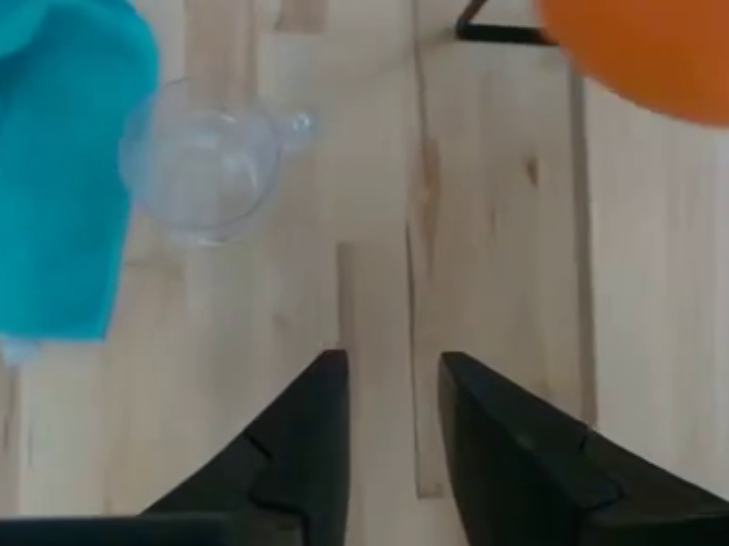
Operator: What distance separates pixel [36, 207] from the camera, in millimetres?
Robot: 354 mm
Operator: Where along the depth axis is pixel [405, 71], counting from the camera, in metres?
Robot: 0.404 m
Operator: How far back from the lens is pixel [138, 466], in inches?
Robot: 14.2 in
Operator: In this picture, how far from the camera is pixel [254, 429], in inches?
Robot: 2.9 in
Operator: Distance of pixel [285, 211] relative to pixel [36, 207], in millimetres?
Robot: 141 mm
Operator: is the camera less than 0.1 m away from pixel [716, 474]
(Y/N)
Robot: N
